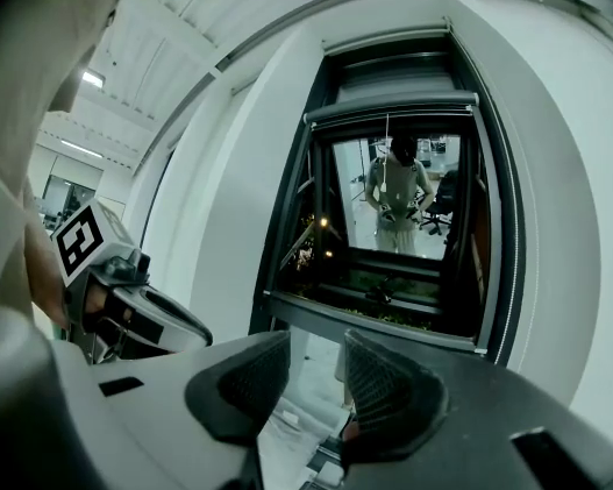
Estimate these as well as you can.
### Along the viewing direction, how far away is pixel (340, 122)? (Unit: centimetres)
about 65.8 centimetres

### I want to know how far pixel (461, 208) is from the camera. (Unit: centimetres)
about 59.8 centimetres

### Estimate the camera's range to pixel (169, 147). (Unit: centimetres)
about 220.4 centimetres

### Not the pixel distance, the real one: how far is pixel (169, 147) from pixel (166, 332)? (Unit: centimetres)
about 335.2 centimetres

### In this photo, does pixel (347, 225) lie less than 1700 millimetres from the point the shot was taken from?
yes

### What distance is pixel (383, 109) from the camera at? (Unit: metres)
about 0.543 metres

